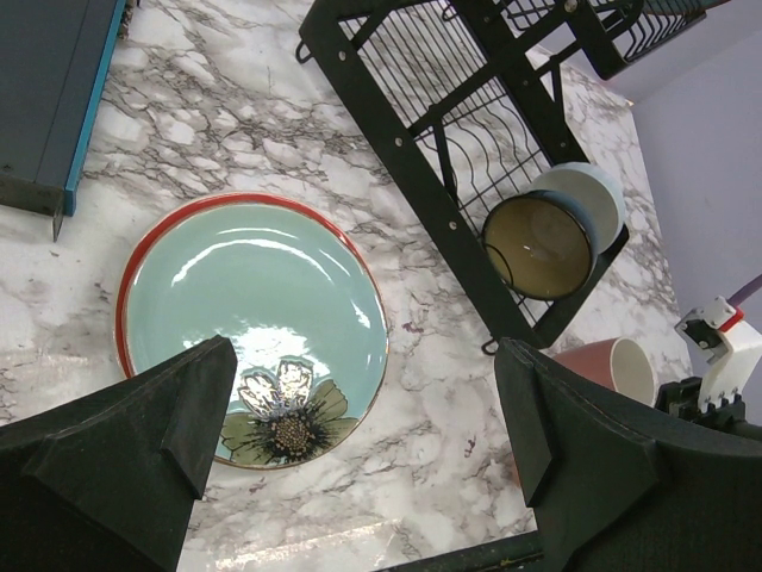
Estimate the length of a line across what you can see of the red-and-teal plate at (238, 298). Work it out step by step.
Actual size: about 20.1 cm
Edge pixels: (165, 230), (358, 426)
Size in pixels = sqrt((358 - 165)^2 + (426 - 230)^2) = 275 px
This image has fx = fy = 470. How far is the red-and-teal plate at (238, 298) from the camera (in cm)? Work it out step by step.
Depth = focal length * actual size / size in pixels = 470 * 20.1 / 275 = 34.4 cm
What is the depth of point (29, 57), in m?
0.30
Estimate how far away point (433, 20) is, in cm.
62.5
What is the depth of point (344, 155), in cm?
47.9
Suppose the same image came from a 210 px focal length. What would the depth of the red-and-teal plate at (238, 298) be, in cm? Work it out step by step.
Depth = focal length * actual size / size in pixels = 210 * 20.1 / 275 = 15.3 cm
